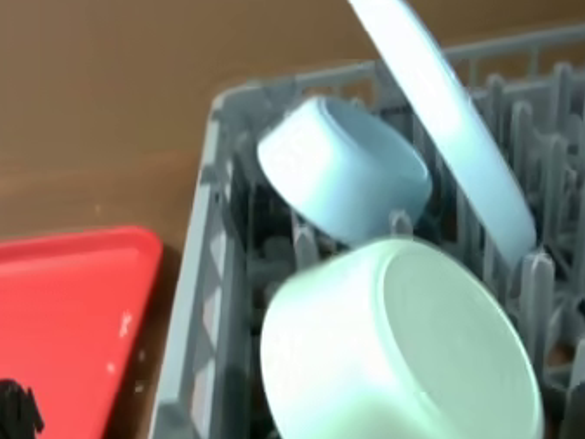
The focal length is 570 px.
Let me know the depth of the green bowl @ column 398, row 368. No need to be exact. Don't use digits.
One hundred eighty-one millimetres
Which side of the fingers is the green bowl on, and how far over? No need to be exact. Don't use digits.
Right thirty-two millimetres
